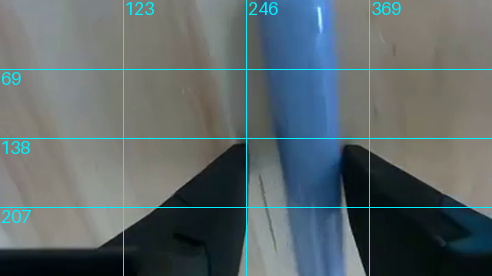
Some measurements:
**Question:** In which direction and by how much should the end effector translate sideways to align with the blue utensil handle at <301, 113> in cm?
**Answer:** 0.2cm left

